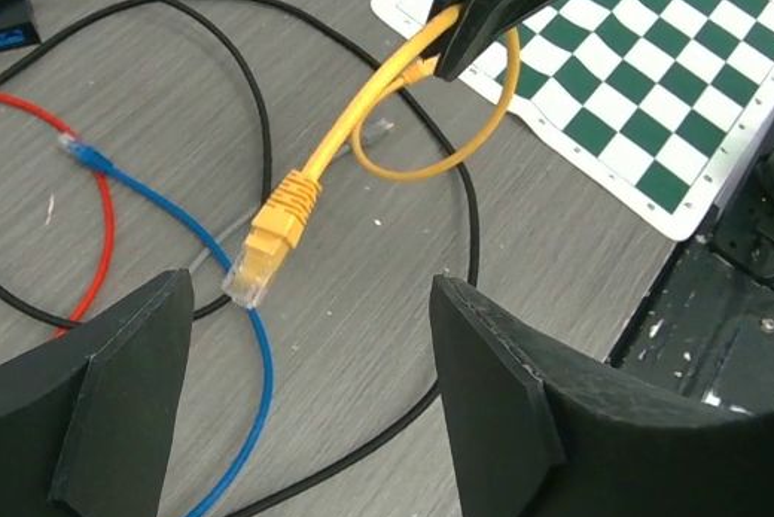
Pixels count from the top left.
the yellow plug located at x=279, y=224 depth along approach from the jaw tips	3.7 cm
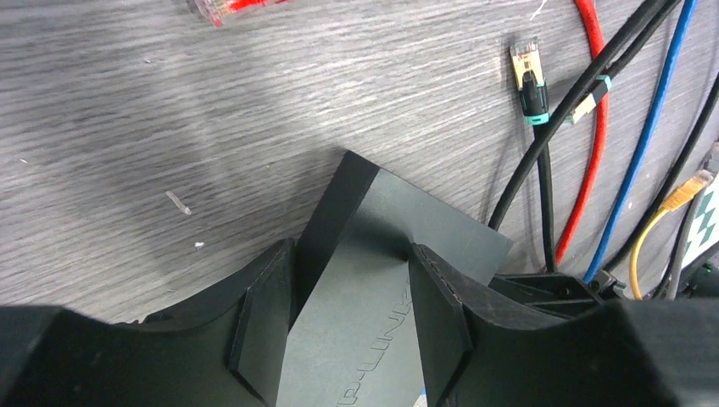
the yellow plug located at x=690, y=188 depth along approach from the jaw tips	16.9 cm
